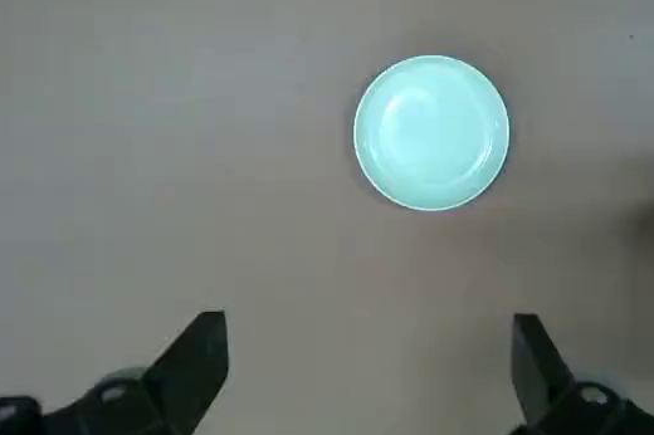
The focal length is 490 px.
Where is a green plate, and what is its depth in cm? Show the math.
Location: (430, 121)
Endpoints: (431, 55), (431, 210)
Apparent size = 210 - 55 = 155 px
True size ≈ 20.0 cm
Depth = focal length * true size / apparent size = 490 * 20.0 / 155 = 63.2 cm
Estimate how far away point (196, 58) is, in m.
0.653
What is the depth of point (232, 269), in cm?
68.1
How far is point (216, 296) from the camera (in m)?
0.686
